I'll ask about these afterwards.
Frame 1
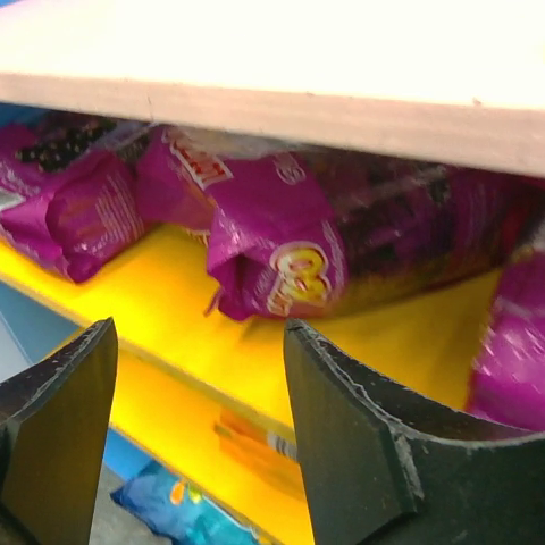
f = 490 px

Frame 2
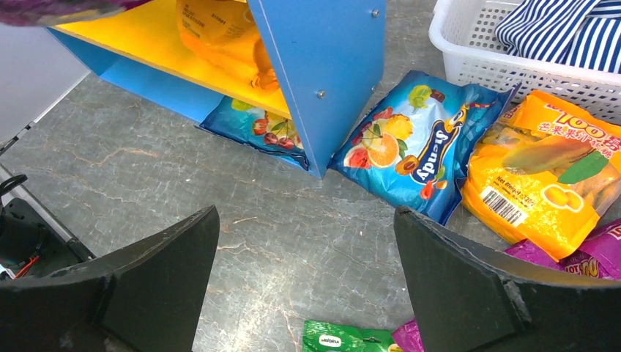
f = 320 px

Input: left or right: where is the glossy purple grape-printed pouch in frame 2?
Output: Right.
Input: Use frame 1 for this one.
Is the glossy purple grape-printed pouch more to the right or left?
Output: Left.
